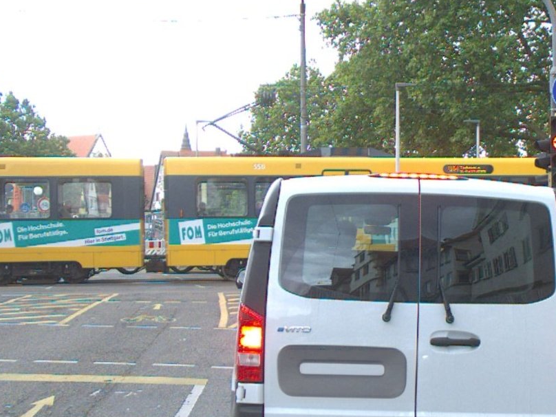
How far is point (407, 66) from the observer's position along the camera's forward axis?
146ft

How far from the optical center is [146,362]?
13.6 meters

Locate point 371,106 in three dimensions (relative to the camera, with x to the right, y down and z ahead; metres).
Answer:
(4.12, -4.23, 48.55)

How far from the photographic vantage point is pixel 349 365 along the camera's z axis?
5391 mm

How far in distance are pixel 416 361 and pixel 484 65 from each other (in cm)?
3712

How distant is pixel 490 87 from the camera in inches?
1671

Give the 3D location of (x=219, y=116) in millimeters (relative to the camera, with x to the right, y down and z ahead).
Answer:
(-1763, -2625, 33836)

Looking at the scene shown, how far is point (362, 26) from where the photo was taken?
45.2m

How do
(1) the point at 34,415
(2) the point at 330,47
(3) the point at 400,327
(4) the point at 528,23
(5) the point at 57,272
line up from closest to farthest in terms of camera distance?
(3) the point at 400,327 → (1) the point at 34,415 → (5) the point at 57,272 → (2) the point at 330,47 → (4) the point at 528,23

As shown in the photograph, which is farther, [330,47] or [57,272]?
[330,47]

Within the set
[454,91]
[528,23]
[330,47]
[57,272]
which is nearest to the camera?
[57,272]

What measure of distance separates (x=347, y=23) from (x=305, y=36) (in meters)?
1.82

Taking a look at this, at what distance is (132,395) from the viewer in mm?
10993

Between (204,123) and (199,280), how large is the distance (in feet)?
14.9

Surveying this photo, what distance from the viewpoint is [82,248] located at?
31.8 meters

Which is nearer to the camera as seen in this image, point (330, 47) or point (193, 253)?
point (193, 253)

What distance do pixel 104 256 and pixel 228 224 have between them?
11.9 feet

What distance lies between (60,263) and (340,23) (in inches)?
751

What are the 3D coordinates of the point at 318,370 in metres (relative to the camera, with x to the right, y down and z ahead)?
(0.19, 0.75, 5.39)

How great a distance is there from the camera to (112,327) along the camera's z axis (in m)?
17.9

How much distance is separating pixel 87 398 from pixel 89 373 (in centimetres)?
170

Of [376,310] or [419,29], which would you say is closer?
[376,310]

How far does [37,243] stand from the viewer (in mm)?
31638
